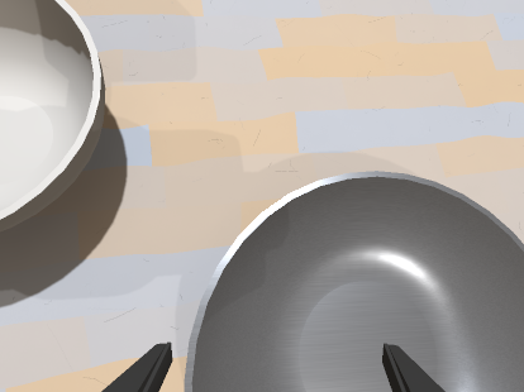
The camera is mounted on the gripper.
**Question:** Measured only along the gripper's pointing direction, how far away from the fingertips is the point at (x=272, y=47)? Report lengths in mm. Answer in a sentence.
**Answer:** The approach depth from the fingertips to the point at (x=272, y=47) is about 171 millimeters.

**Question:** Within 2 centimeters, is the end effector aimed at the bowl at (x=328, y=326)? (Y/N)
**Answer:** N

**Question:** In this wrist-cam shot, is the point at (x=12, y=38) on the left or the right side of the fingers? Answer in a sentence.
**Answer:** In the photo, the point at (x=12, y=38) is found to the left of the gripper.

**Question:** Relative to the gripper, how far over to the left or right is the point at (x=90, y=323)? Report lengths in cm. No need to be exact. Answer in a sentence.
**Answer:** The side-to-side move that centers the gripper on the point at (x=90, y=323) is 9 centimeters left.

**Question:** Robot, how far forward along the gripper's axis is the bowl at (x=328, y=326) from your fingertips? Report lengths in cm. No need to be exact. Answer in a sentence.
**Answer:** Depth-wise, along the approach, the bowl at (x=328, y=326) lies in front of the fingers by 8 centimeters.

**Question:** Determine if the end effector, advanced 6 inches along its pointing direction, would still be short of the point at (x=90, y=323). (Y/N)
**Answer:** N

